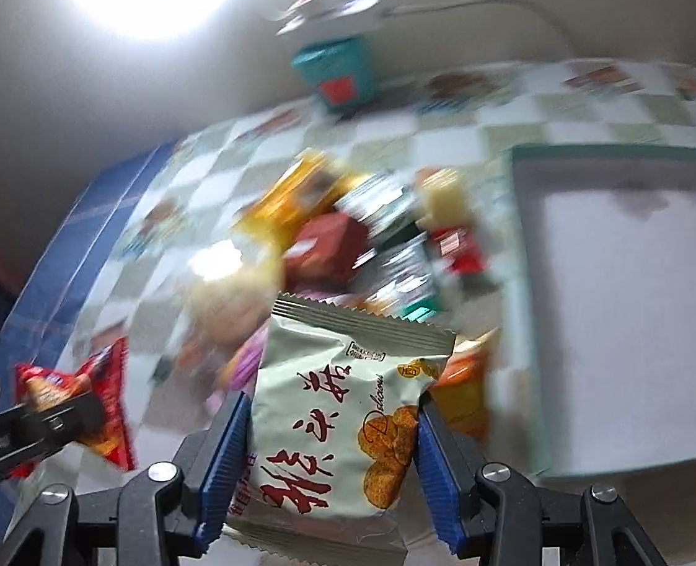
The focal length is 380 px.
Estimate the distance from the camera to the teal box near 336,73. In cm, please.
39.1 cm
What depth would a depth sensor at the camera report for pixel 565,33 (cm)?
34.9 cm
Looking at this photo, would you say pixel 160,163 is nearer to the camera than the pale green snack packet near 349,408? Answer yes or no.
No
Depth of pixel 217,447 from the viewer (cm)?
8.2 cm
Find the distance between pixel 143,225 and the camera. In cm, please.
44.3 cm
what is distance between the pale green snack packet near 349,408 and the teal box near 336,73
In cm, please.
39.7 cm
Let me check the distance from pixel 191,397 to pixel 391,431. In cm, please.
21.4 cm
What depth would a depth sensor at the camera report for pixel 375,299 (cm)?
23.2 cm
